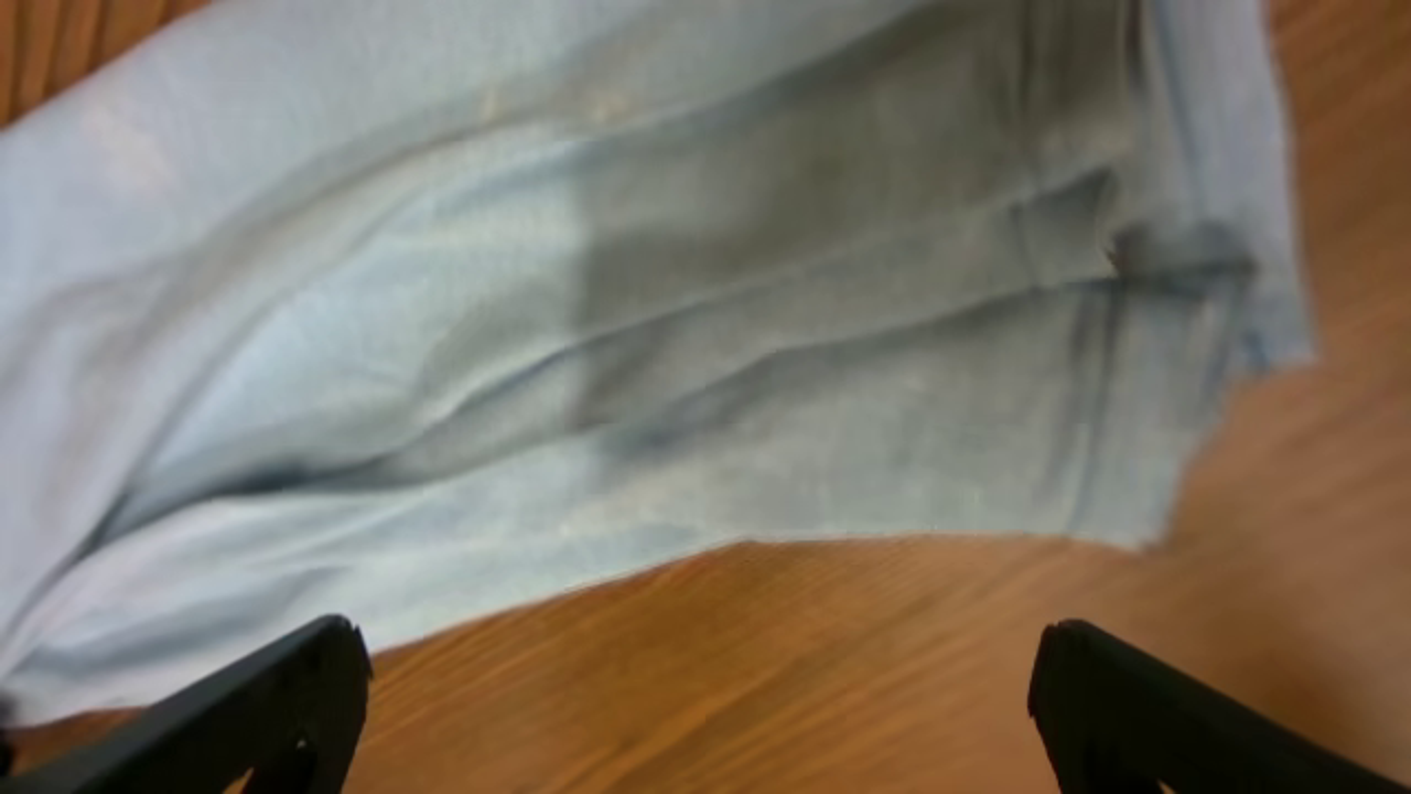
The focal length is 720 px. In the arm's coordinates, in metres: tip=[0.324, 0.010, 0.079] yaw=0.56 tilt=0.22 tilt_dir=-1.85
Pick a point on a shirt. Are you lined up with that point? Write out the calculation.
Shirt: at (660, 331)
Going straight down, the gripper lands at: (763, 341)
Gap right in the picture ≈ -0.025 m
Gap up in the picture ≈ 0.000 m
Picture right, in the arm's axes = (cos(yaw), sin(yaw)) = (cos(0.56), sin(0.56)) = (0.847, 0.531)
Picture up, in the arm's axes = (-sin(yaw), cos(yaw)) = (-0.531, 0.847)
Move = gap right × picture right + gap up × picture up = -0.025 × (0.847, 0.531) + 0.000 × (-0.531, 0.847) = (-0.021, -0.013) m
Goal = tip + move = (0.324, 0.010) + (-0.021, -0.013) = (0.303, -0.003) m
Distance to move = √((-0.021)² + (-0.013)²) = 0.025 m
Lined up (within 0.02 m)? 0.025 ≥ 0.02, so no
